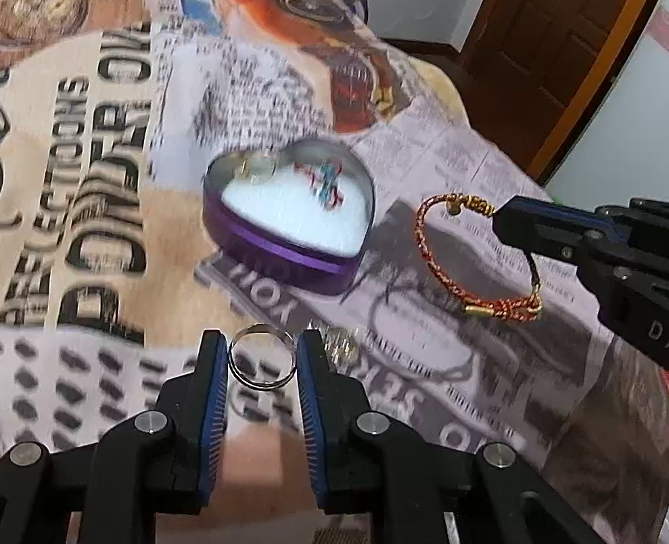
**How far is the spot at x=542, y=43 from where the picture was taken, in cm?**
156.9 centimeters.

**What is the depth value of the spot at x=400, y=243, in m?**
I'd say 0.265 meters.

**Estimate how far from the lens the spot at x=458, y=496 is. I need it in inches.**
2.8 inches, roughly.

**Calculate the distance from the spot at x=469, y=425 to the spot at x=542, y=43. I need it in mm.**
About 2006 millimeters.

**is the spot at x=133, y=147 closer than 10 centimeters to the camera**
No.

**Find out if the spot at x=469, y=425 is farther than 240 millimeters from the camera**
No.

